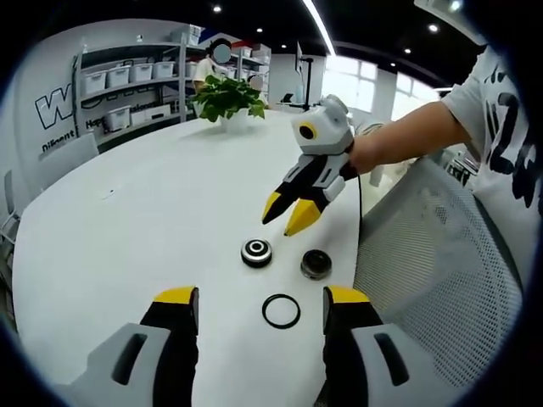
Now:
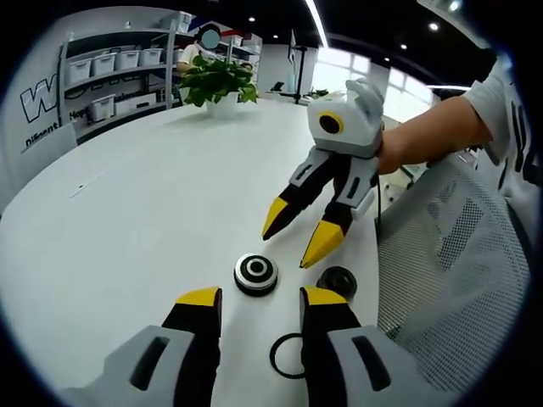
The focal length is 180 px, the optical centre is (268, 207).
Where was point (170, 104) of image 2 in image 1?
[184, 115]
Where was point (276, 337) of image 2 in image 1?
[268, 296]
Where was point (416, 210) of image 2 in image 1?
[396, 206]
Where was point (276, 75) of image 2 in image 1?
[285, 86]
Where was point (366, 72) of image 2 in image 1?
[373, 78]
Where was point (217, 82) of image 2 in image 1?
[229, 100]
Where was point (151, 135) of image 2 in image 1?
[170, 147]
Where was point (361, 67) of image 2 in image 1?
[369, 74]
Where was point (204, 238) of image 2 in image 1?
[220, 228]
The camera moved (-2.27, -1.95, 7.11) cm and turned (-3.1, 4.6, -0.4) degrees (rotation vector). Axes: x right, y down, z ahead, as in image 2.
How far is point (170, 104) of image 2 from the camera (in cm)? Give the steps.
Match in image 1: (184, 115)
Lens distortion: too large to triangulate
Depth by eye ≈ 192.4 cm
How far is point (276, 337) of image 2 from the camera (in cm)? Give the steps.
Match in image 1: (268, 296)
Lens distortion: too large to triangulate
Depth by eye ≈ 12.9 cm
